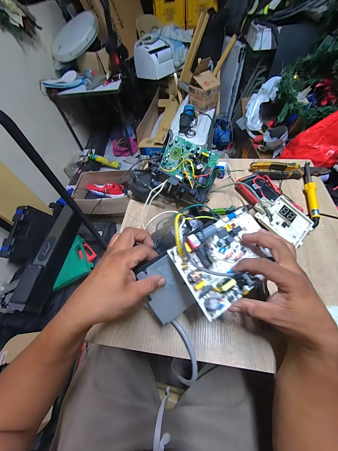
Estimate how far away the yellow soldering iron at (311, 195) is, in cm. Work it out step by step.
Edge pixels: (305, 162), (315, 228)
True size parallel to the image plane ≈ 18.9 cm
Size in pixels = √((315 − 305)² + (228 − 162)²) = 67 px
Focal length ≈ 170 px
Distance = focal length × true size ÷ size in pixels = 170 × 18.9 ÷ 67 = 48.0 cm
